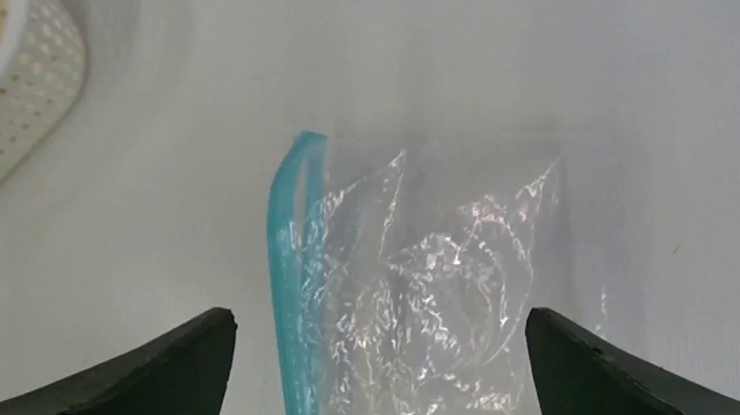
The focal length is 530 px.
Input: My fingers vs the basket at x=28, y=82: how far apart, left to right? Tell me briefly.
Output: 0.205 meters to the left.
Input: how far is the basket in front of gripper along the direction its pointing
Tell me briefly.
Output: 0.185 meters more.
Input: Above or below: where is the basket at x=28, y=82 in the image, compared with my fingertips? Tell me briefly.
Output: In the image, the basket at x=28, y=82 is above the fingertips.
